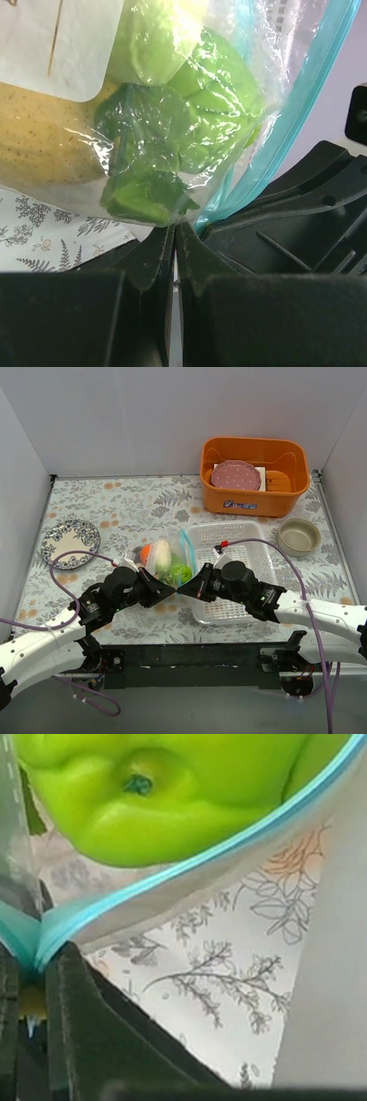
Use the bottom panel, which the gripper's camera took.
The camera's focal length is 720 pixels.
In three-dimensional space, how far apart are the surface at (59, 1047) and the surface at (286, 765)? A rough figure will do. Don't use digits. Answer: six centimetres
In three-dimensional space, how far apart are the surface at (10, 1013) and the surface at (348, 787)? A rough figure will do. Don't use digits. Answer: seven centimetres
In three-dimensional space, how far apart are the surface at (204, 962) and the surface at (335, 913)? A rough figure will do. Don't use digits. Answer: eighteen centimetres
Pick the farther one: the surface at (10, 1013) or the surface at (204, 962). Answer: the surface at (204, 962)
Who is nearer to the camera, the surface at (286, 765) or the surface at (59, 1047)? Answer: the surface at (59, 1047)
